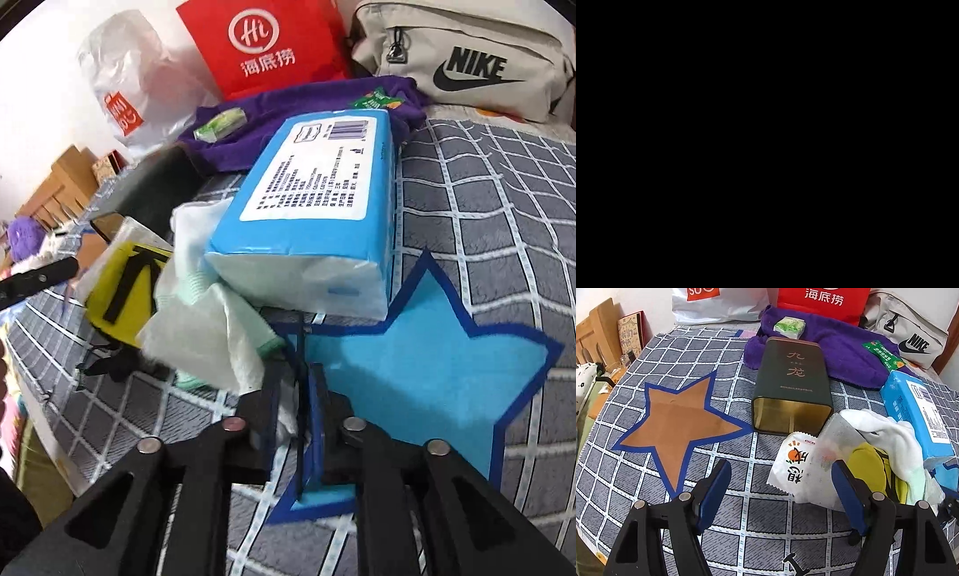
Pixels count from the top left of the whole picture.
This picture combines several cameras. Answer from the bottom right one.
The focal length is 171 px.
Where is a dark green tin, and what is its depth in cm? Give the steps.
Position in the image: (791, 383)
Edge pixels: (756, 383), (830, 389)
Span in pixels = sqrt((830 - 756)^2 + (389 - 383)^2) = 74 px
True span: about 7.5 cm
Distance = focal length * true span / span in pixels = 171 * 7.5 / 74 = 17.3 cm
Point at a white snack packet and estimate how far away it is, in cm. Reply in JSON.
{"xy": [798, 466], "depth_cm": 14.3}
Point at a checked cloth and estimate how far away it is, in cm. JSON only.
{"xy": [740, 525], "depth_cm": 13.5}
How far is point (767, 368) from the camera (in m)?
0.176
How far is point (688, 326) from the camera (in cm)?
33.3
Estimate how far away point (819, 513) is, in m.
0.151
